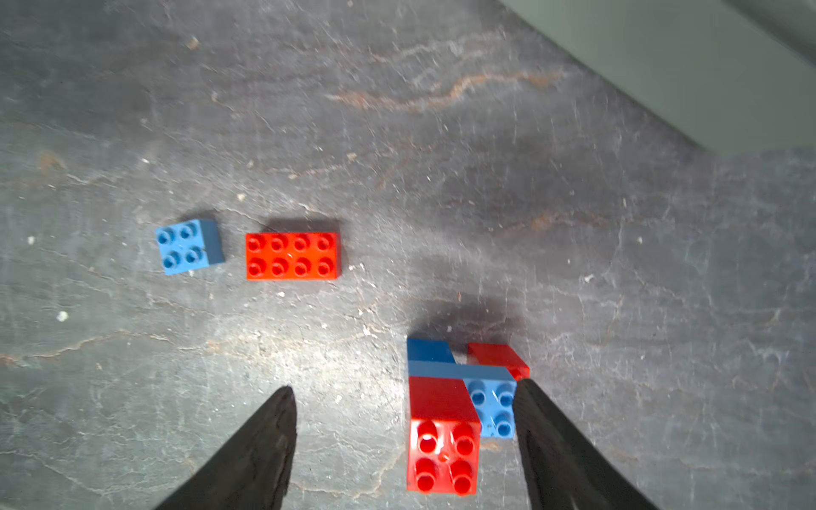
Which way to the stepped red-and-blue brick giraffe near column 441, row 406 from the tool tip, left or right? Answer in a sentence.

With the gripper as reference, the stepped red-and-blue brick giraffe near column 441, row 406 sits to the right.

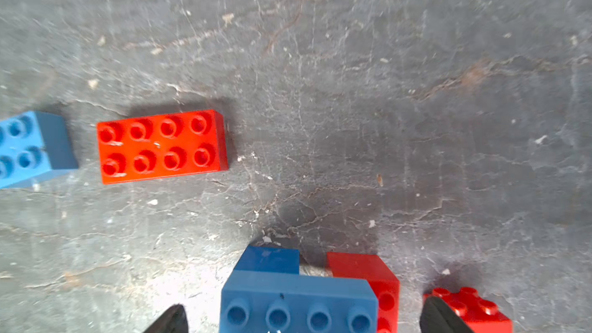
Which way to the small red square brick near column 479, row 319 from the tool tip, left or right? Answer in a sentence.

With the gripper as reference, the small red square brick near column 479, row 319 sits to the right.

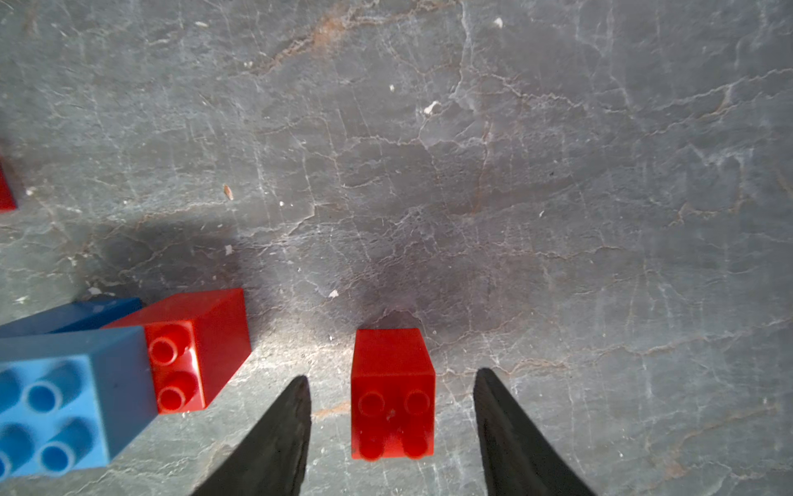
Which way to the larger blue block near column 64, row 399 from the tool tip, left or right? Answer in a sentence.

With the gripper as reference, the larger blue block near column 64, row 399 sits to the left.

